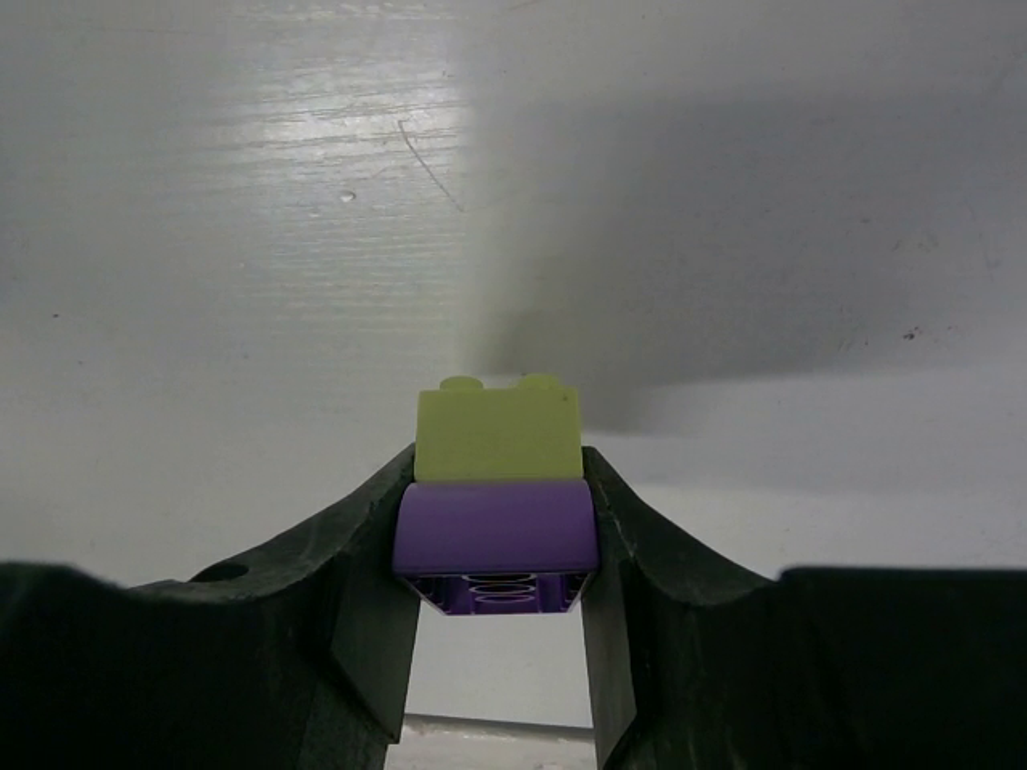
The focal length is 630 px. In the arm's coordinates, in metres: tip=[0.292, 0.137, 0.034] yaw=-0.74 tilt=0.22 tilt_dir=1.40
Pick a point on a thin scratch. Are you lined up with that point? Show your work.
Thin scratch: at (430, 166)
Spot straight below the gripper: (503, 459)
Offset right in the image ≈ -0.016 m
Offset up in the image ≈ 0.062 m
Image right, in the arm's axes = (cos(yaw), sin(yaw)) = (cos(-0.74), sin(-0.74)) = (0.738, -0.674)
Image up, in the arm's axes = (-sin(yaw), cos(yaw)) = (0.674, 0.738)
Move = offset right * image right + offset up * image up = -0.016 * (0.738, -0.674) + 0.062 * (0.674, 0.738) = (0.030, 0.057) m
New position = tip + move = (0.292, 0.137) + (0.030, 0.057) = (0.322, 0.194) m
Distance to move = sqrt(0.030^2 + 0.057^2) = 0.064 m
Lined up (within 0.02 m)? 0.064 >= 0.02, so no
